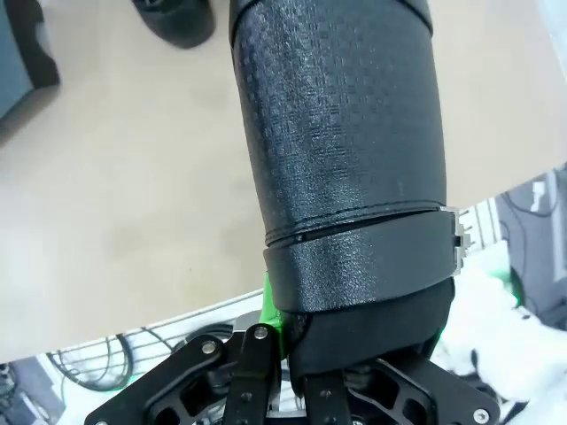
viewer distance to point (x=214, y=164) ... 13.3 inches
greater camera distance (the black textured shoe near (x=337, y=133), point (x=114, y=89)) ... point (x=114, y=89)
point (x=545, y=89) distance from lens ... 12.3 inches
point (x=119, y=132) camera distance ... 13.0 inches
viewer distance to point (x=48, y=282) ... 14.5 inches
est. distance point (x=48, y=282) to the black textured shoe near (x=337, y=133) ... 18.6 inches
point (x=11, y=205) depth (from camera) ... 13.7 inches
